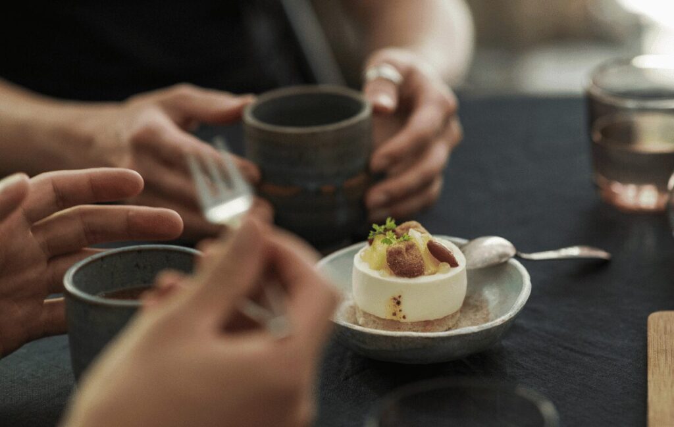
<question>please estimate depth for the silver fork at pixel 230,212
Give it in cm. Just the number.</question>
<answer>76.0</answer>
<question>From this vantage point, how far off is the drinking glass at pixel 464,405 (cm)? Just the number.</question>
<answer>53.9</answer>
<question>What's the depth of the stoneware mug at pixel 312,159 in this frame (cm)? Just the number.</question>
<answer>81.7</answer>
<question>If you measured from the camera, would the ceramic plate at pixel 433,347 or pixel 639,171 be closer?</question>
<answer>ceramic plate at pixel 433,347</answer>
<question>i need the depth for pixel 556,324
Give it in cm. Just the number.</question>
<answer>74.7</answer>
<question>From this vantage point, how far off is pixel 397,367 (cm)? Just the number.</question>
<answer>70.2</answer>
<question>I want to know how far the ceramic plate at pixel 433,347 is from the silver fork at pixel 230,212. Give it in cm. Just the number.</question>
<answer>16.9</answer>
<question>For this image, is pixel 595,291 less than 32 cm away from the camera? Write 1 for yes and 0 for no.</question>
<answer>0</answer>
